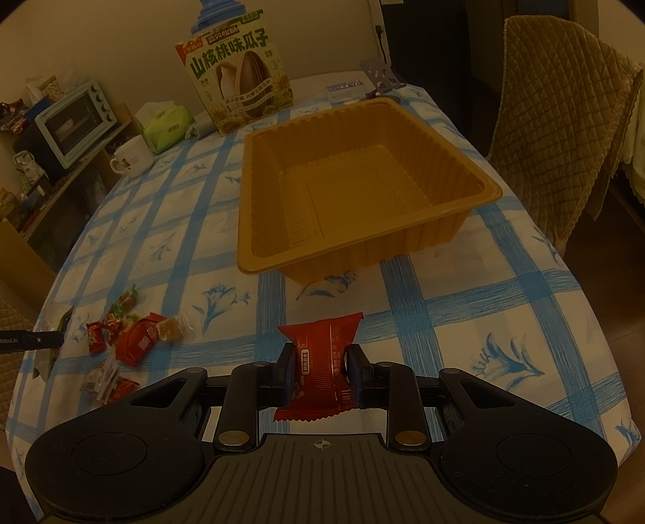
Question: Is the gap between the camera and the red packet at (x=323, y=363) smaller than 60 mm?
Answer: No

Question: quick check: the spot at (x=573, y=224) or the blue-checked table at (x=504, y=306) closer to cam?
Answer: blue-checked table at (x=504, y=306)

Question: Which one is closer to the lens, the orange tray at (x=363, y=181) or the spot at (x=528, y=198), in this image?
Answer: orange tray at (x=363, y=181)

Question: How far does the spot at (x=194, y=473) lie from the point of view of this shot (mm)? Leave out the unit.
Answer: 44

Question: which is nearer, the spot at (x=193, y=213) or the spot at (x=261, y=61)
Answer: spot at (x=193, y=213)

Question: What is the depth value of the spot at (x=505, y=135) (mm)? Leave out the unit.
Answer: 721

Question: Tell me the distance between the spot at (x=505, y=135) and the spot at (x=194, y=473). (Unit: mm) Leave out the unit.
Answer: 1012

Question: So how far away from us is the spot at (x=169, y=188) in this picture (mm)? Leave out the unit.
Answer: 506

